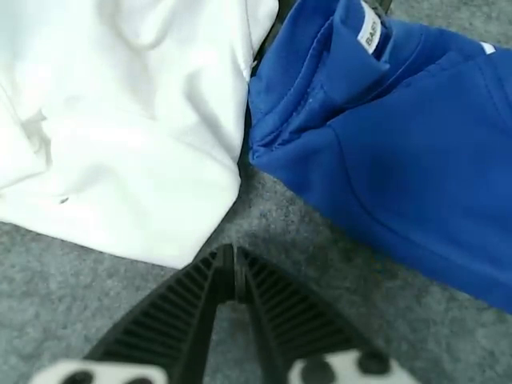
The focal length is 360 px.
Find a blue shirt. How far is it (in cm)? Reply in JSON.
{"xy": [400, 160], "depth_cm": 14.7}
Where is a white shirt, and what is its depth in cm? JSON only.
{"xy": [121, 129], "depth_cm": 12.7}
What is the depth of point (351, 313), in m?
0.152
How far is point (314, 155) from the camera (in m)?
0.139
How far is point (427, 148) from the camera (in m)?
0.149
